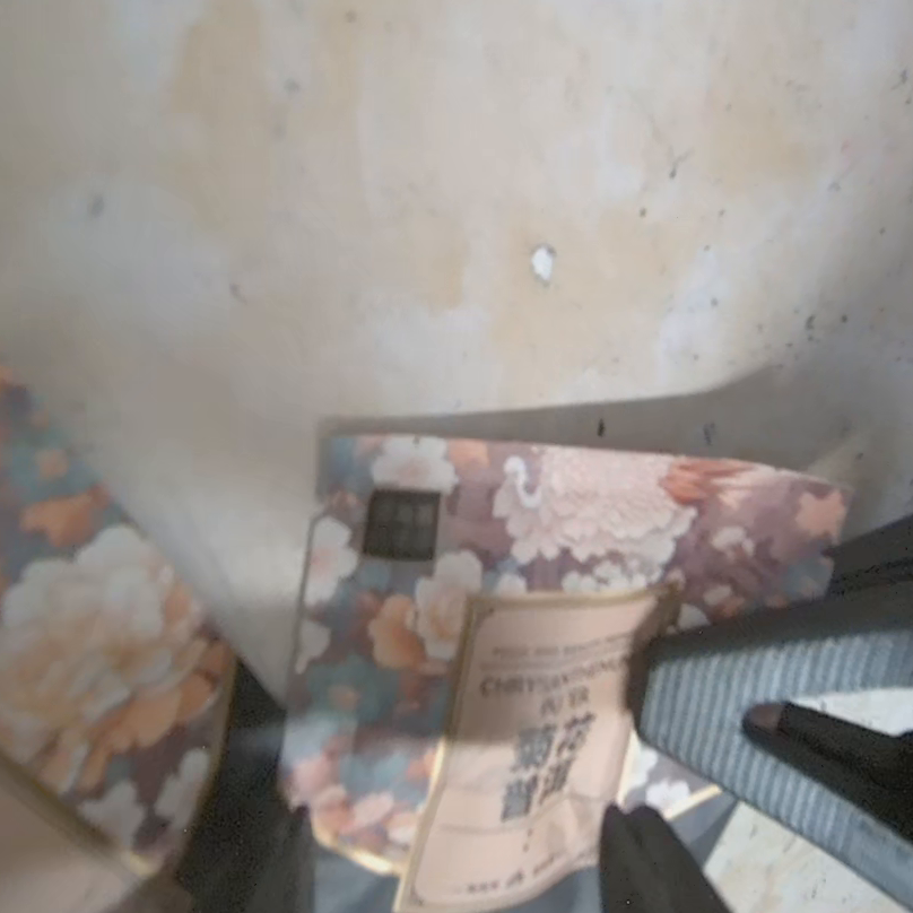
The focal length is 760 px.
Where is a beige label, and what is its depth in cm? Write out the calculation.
Pixel: (527, 777)
Edges: (494, 910), (573, 597)
Size in pixels = sqrt((573 - 494)^2 + (910 - 597)^2) = 323 px
Real size ≈ 5.0 cm
Distance from the camera = focal length * real size / size in pixels = 760 * 5.0 / 323 = 11.8 cm
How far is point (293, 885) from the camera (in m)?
0.09
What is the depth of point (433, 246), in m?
0.08
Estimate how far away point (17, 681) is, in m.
0.07
